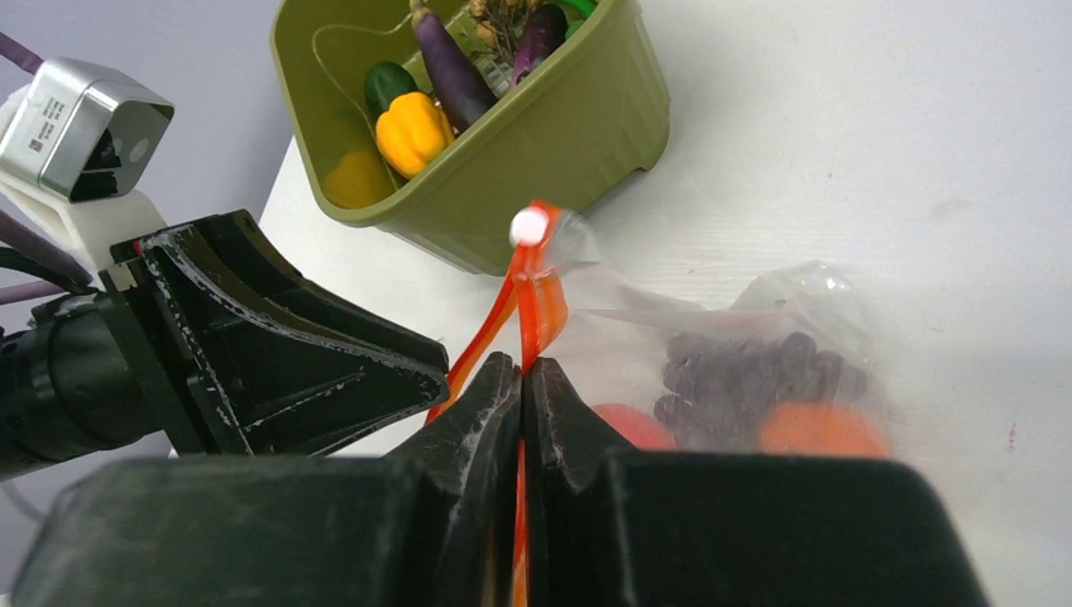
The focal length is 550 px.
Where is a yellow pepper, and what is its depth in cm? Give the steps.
Pixel: (415, 133)
Edges: (384, 157), (436, 108)
Span in pixels = sqrt((436 - 384)^2 + (157 - 108)^2) = 71 px
True span: about 6.9 cm
Depth = focal length * true span / span in pixels = 550 * 6.9 / 71 = 53.5 cm
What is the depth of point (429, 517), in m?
0.045
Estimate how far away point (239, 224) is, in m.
0.232
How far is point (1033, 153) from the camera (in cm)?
32.7
